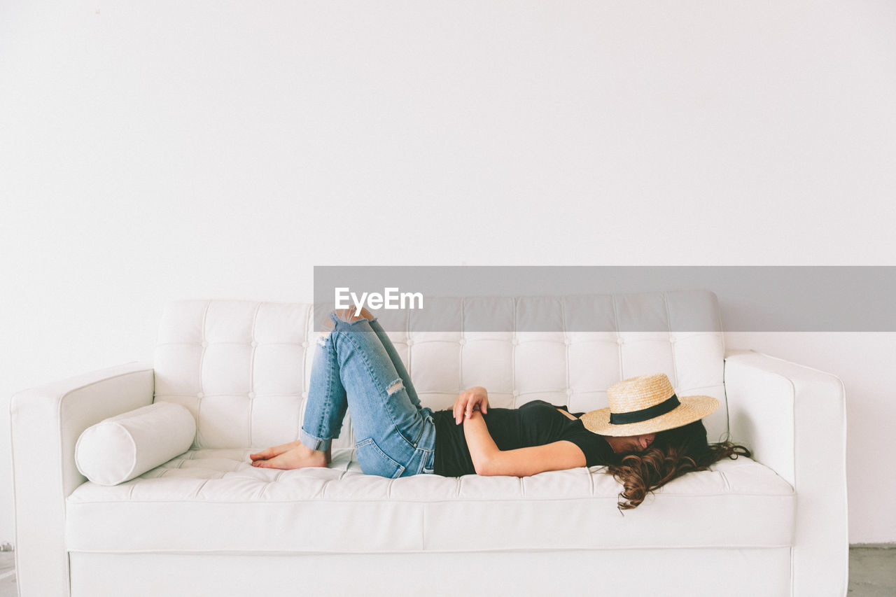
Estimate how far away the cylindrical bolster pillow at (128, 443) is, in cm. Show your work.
Edge pixels: (77, 469), (191, 413)
True size ≈ 33.6 cm
Size in the image = sqrt((191 - 77)^2 + (469 - 413)^2) = 127 px
Focal length ≈ 550 px
Distance from the camera = focal length * true size / size in the image = 550 * 33.6 / 127 = 145.5 cm
